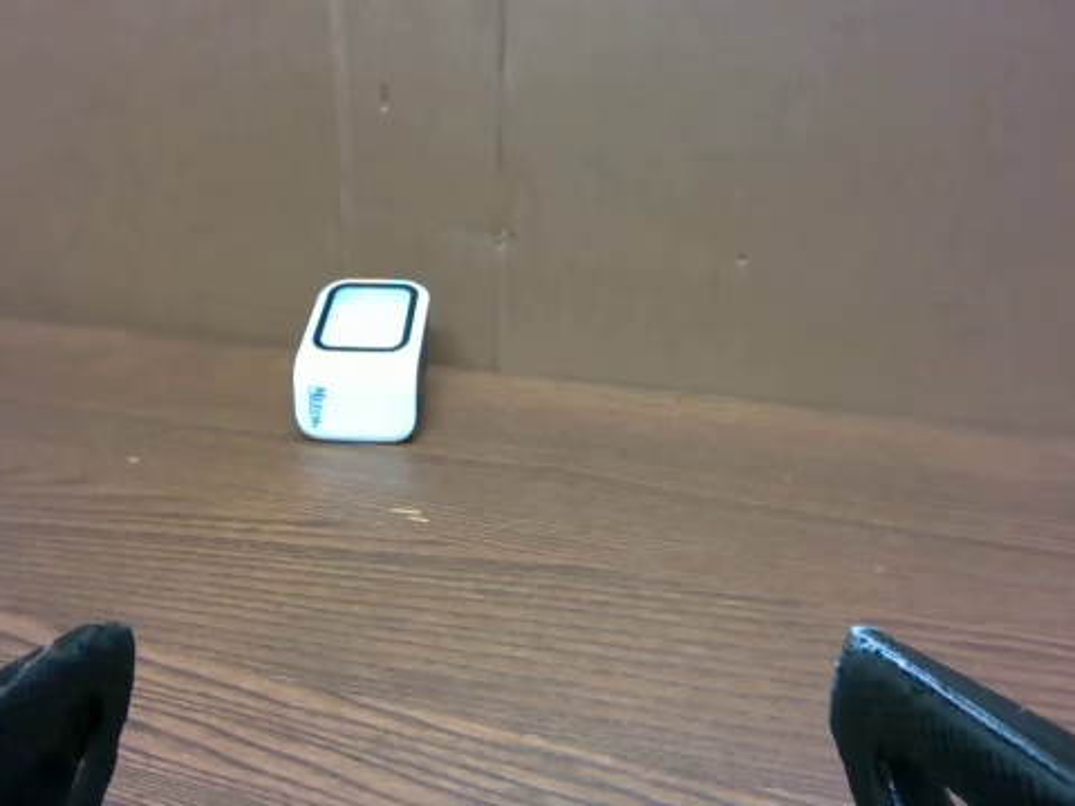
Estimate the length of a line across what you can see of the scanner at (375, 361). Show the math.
Actual span ≈ 9.3 cm
Edge pixels: (297, 357), (425, 364)
Span in the image = √((425 − 297)² + (364 − 357)²) = 128 px
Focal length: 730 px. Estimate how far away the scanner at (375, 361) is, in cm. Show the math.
Distance from the camera = focal length × actual span ÷ span in the image = 730 × 9.3 ÷ 128 = 53.0 cm
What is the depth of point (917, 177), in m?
0.52
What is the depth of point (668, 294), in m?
0.60
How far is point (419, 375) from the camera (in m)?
0.55
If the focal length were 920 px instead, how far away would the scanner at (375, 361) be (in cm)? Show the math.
Distance from the camera = focal length × actual span ÷ span in the image = 920 × 9.3 ÷ 128 = 66.8 cm
